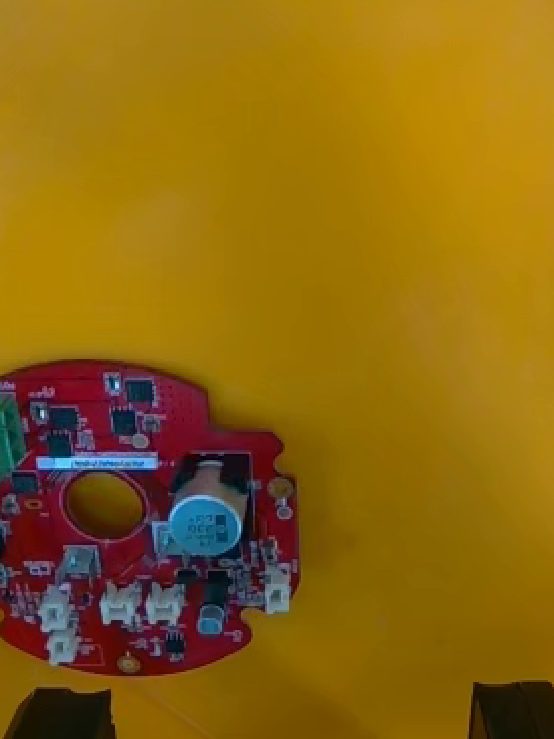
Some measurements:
(1) How far from the camera would you say the spot at (320, 221) is? (Unit: cm) Reply in plain English.
Solution: Along the camera's viewing axis, the spot at (320, 221) is 15.3 cm out.
(2) How far from the camera would you say the spot at (342, 154) is? (Unit: cm) Reply in plain English.
Solution: Along the camera's viewing axis, the spot at (342, 154) is 14.5 cm out.
(3) How far from the camera would you say the round red circuit board located at (104, 511) is? (Unit: cm) Reply in plain English.
Solution: Along the camera's viewing axis, the round red circuit board located at (104, 511) is 19.1 cm out.
(4) How far from the camera would you say the spot at (275, 99) is? (Unit: cm) Reply in plain English.
Solution: Along the camera's viewing axis, the spot at (275, 99) is 14.0 cm out.
(5) How far from the camera would you say the spot at (187, 7) is? (Unit: cm) Reply in plain English.
Solution: Along the camera's viewing axis, the spot at (187, 7) is 13.2 cm out.
(6) How far from the camera would you say the spot at (223, 449) is? (Unit: cm) Reply in plain English.
Solution: Along the camera's viewing axis, the spot at (223, 449) is 17.9 cm out.
